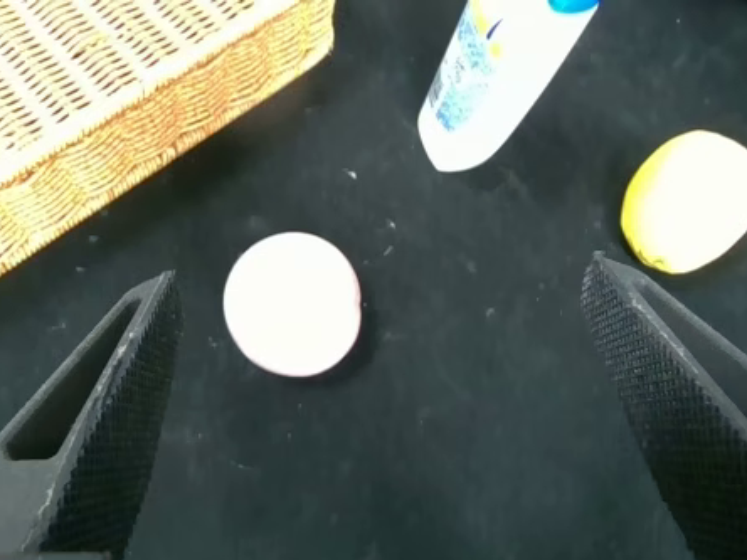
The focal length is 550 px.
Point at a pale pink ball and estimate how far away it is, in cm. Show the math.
Pixel: (293, 303)
Opposite edges: (291, 232), (291, 377)
Size in pixels = 377 - 232 = 145 px
Actual size: about 6.8 cm
Distance from the camera = focal length * actual size / size in pixels = 550 * 6.8 / 145 = 25.8 cm
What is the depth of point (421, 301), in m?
0.296
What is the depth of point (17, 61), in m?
0.239
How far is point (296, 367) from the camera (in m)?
0.253
